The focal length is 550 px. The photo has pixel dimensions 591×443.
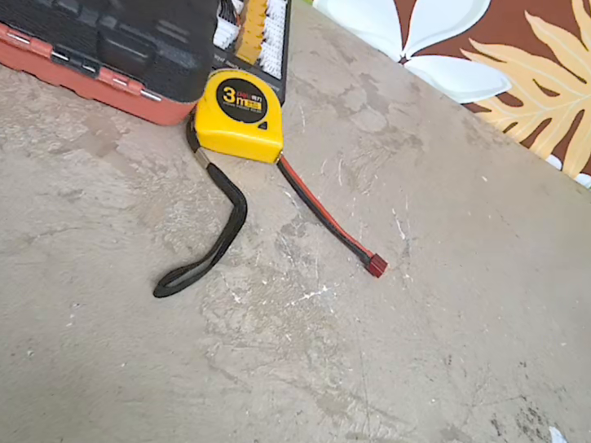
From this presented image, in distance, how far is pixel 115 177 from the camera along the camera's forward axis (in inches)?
11.81

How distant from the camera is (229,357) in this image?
0.915ft

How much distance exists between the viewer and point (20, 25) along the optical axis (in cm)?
27.3

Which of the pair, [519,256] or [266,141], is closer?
[266,141]

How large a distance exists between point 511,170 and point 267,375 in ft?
1.254

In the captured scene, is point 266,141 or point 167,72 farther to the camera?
point 266,141

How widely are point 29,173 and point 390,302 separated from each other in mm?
230

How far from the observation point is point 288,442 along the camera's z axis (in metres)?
0.271

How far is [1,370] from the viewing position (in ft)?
0.717

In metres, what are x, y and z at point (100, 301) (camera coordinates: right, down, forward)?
(-0.094, 0.036, 0.257)

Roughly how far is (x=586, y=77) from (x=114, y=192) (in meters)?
0.517

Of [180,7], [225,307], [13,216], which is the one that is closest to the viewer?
[13,216]

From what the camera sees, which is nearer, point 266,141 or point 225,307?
point 225,307

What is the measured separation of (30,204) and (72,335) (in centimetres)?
6.8

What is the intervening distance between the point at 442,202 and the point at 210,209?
0.221 m

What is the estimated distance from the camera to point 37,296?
24.3cm

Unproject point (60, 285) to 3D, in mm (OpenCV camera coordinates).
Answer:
(-111, 28, 251)

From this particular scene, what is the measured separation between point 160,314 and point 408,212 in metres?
0.228

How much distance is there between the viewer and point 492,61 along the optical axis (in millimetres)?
593

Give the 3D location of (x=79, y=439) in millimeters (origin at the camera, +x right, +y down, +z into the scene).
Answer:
(-90, 84, 221)

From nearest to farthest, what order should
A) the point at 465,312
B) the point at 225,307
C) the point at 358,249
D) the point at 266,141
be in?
1. the point at 225,307
2. the point at 266,141
3. the point at 358,249
4. the point at 465,312

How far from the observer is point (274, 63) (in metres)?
0.415

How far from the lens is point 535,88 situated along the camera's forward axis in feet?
1.994
